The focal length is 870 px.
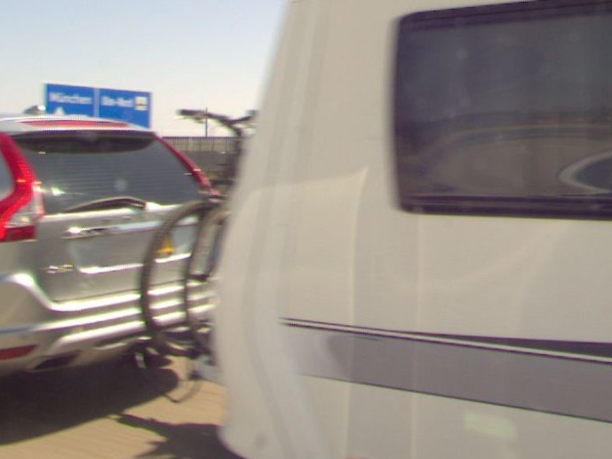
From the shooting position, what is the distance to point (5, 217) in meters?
4.46

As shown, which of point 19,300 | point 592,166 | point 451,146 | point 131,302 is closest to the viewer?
point 592,166

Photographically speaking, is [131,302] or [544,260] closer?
[544,260]

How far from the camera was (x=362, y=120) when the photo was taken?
11.8 ft

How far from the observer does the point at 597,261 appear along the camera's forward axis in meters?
2.35

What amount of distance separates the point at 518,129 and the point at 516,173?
0.12 m

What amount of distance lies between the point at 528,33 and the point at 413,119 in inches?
37.5

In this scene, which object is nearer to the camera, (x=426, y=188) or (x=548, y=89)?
(x=548, y=89)

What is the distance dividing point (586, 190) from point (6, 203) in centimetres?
303

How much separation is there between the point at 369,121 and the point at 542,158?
3.72 ft

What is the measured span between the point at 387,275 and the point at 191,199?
120 cm

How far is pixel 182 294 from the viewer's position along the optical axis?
3.94 meters

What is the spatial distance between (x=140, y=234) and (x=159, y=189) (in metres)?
0.22

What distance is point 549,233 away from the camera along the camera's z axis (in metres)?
2.43

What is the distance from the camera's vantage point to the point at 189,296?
12.9 feet

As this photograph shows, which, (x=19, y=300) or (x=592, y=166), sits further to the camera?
(x=19, y=300)

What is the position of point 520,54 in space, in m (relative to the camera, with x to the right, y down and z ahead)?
(0.62, -0.49, 2.46)

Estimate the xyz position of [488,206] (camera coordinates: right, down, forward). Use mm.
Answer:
(543, -66, 2549)

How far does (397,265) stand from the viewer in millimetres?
3128

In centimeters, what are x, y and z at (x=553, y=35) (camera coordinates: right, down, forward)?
(70, -53, 237)

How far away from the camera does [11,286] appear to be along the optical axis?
4.22 m

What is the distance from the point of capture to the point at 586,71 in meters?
2.34

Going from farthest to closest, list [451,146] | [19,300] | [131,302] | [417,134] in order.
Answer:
1. [19,300]
2. [131,302]
3. [417,134]
4. [451,146]
